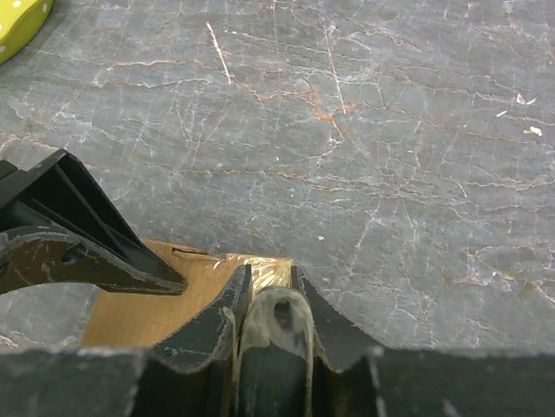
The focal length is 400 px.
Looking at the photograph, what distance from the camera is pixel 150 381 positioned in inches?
1.65

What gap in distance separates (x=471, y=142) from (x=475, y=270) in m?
0.085

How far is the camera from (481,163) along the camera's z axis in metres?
0.253

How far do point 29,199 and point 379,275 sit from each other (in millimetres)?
180

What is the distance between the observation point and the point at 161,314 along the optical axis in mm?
188

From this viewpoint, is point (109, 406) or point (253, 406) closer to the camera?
point (109, 406)

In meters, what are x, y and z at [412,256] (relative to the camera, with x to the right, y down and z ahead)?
(0.080, 0.028, 0.234)

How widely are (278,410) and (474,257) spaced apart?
0.618ft

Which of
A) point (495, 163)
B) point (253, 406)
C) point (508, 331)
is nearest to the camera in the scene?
point (253, 406)

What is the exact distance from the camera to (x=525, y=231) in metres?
0.232

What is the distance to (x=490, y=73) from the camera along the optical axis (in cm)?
27.8

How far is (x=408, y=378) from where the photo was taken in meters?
0.038

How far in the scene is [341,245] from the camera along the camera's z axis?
24.2cm

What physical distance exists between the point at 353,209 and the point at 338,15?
164 millimetres

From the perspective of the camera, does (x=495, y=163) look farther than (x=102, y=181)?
No

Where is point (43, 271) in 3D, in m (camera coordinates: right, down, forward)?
(-0.067, 0.018, 0.112)

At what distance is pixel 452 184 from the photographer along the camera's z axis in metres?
0.249

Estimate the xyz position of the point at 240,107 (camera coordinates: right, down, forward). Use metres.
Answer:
(-0.027, -0.072, 0.290)

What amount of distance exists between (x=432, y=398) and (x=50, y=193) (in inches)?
5.65

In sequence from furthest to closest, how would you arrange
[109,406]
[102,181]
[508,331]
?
[102,181], [508,331], [109,406]

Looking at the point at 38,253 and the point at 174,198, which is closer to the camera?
the point at 38,253

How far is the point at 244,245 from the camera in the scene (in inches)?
9.79

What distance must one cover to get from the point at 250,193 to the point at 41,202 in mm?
142
